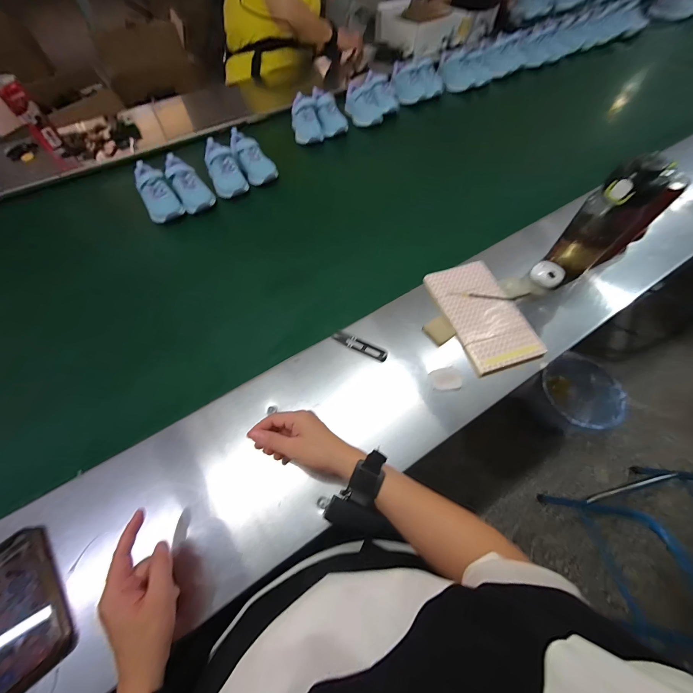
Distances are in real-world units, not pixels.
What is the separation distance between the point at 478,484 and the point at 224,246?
1116 mm

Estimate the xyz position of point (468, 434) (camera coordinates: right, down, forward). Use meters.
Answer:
(0.455, 0.327, 1.106)

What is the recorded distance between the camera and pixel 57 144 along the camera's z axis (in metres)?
0.805

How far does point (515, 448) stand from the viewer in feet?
3.558

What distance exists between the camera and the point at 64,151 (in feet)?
2.672

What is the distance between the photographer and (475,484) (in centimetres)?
105.6

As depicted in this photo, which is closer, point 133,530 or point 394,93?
point 133,530

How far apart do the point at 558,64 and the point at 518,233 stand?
105.2 centimetres

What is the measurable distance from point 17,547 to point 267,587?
0.306 meters

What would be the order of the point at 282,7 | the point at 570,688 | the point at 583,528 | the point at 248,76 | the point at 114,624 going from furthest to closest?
the point at 248,76
the point at 583,528
the point at 282,7
the point at 114,624
the point at 570,688

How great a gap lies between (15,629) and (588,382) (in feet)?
4.479

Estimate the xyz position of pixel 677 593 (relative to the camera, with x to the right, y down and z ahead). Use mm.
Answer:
(1052, 785, 946)

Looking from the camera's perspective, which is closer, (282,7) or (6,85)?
(6,85)

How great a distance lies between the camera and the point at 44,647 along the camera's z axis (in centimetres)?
32.6

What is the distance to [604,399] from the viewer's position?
0.968 metres

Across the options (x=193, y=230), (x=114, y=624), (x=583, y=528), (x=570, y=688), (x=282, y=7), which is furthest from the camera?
(x=583, y=528)

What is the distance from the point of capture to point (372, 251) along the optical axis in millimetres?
822

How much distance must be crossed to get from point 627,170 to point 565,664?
575 mm

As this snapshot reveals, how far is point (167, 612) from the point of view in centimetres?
30.3

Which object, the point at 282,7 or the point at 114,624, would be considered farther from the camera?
the point at 282,7

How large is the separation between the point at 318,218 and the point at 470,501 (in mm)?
1042

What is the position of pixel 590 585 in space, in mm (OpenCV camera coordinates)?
(751, 734, 914)

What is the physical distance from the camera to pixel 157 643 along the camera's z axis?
0.289m
